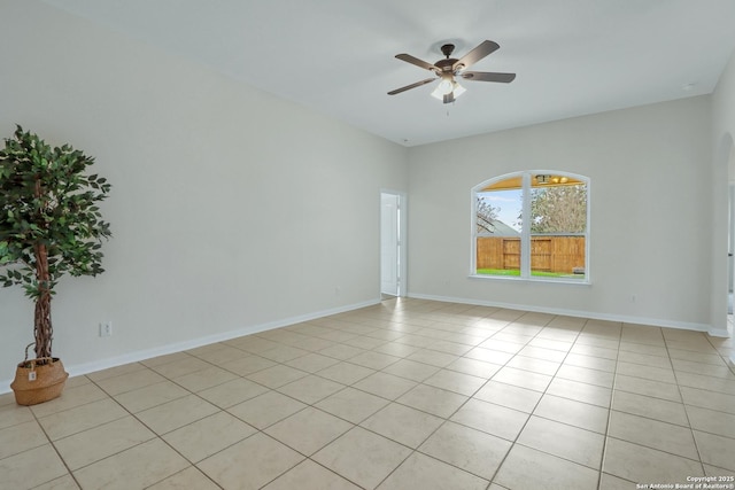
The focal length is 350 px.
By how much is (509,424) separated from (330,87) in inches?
156

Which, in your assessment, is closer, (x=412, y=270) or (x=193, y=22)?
(x=193, y=22)

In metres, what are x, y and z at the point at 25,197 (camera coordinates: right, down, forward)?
(-2.37, -0.33, 2.40)

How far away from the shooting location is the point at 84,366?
3.02 meters

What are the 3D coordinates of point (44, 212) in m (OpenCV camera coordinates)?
(-2.30, -0.23, 2.47)

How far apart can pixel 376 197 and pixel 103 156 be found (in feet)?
13.3

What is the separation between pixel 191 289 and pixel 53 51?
2353 mm

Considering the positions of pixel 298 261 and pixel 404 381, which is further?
pixel 298 261

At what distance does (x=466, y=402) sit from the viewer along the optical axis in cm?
252

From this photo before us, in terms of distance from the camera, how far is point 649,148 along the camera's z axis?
4719 millimetres

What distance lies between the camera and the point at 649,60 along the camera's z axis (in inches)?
140

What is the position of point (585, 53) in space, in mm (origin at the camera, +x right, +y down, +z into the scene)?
(2154, -1898, 3424)

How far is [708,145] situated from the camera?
4.38 m

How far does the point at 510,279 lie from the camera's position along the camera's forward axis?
5.86 metres

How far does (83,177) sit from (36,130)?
55 cm

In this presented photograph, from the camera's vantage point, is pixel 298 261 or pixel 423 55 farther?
pixel 298 261

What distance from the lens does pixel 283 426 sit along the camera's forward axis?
221cm

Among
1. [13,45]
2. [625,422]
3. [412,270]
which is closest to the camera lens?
[625,422]

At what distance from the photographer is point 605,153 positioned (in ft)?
16.5

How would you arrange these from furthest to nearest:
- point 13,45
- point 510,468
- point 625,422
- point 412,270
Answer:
point 412,270 > point 13,45 > point 625,422 > point 510,468

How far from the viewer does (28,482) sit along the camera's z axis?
1.70 metres

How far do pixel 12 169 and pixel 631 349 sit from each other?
18.5ft

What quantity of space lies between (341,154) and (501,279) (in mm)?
3426
